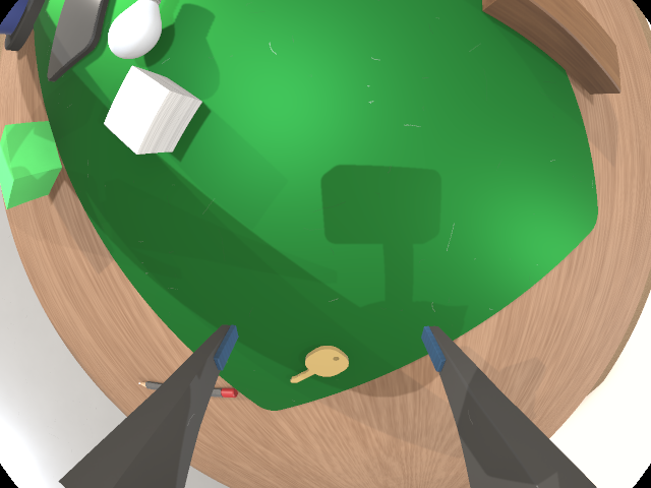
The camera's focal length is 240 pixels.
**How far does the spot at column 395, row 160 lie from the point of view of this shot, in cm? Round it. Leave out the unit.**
10

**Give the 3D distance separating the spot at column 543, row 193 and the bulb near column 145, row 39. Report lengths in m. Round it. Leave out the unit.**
0.23

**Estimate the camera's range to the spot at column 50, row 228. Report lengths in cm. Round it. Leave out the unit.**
12

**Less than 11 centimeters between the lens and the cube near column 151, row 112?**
Yep

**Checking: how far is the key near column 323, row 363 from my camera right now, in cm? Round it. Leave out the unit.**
14

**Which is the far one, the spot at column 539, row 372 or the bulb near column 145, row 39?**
spot at column 539, row 372

